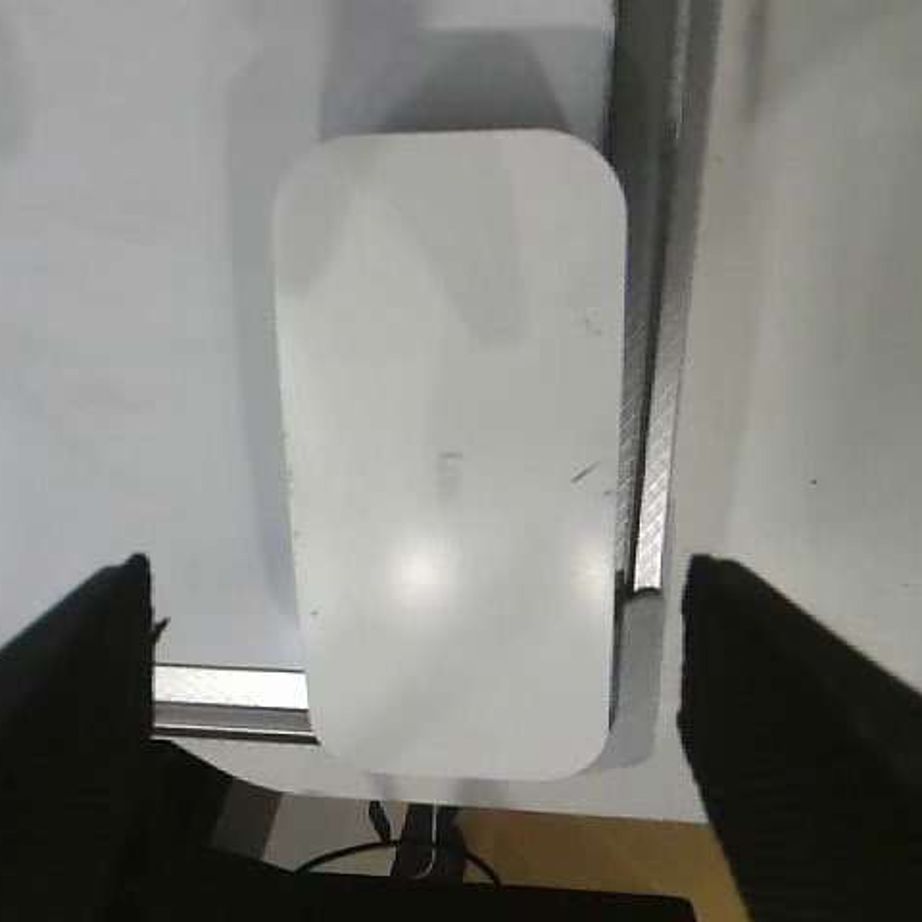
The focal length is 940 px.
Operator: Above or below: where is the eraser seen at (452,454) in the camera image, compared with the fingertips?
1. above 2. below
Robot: 1
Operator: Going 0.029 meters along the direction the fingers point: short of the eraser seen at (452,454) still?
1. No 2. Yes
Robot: 2
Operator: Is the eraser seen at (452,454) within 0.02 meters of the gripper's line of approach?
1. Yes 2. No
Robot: 1
